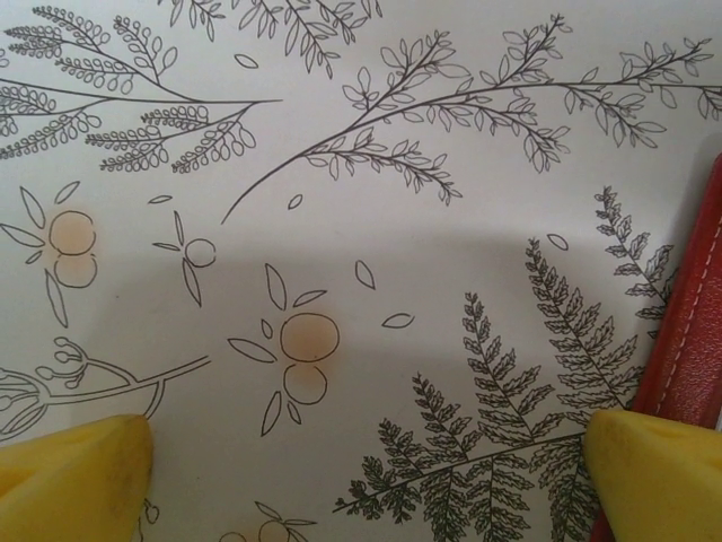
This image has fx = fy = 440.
end effector lateral offset to the small red leather-like folding wallet: right by 6.4 centimeters
Cam-frame TCP up/down to face the small red leather-like folding wallet: up
